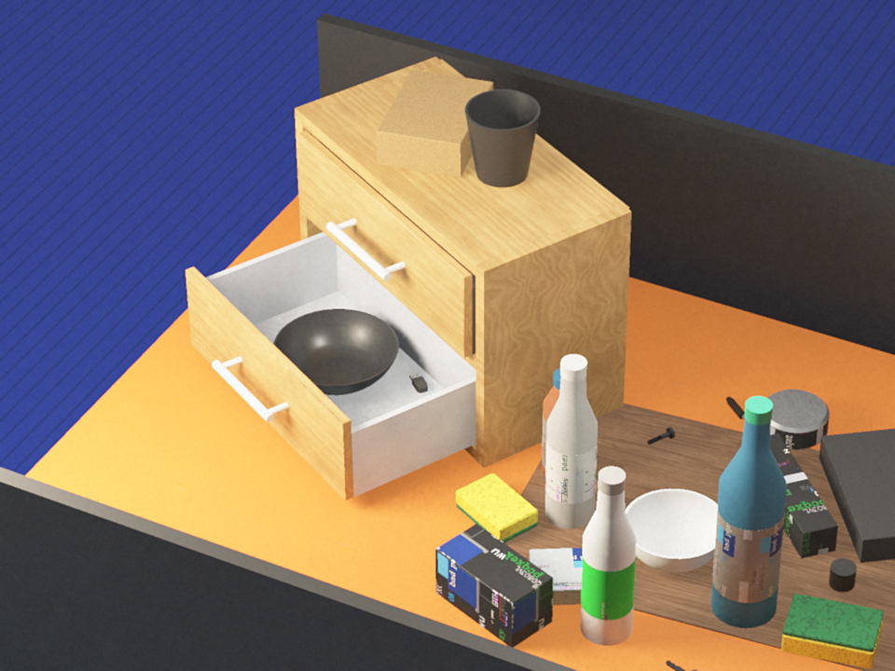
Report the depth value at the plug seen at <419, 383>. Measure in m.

I'd say 3.64 m.

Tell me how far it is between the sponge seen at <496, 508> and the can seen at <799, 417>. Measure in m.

~0.41 m

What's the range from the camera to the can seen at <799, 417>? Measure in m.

Maybe 3.57 m.

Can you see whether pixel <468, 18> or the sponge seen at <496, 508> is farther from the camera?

That's pixel <468, 18>.

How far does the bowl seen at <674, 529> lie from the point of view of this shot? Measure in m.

It's about 3.45 m away.

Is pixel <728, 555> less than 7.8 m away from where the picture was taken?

Yep

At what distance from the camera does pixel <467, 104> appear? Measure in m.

About 3.49 m from the camera.

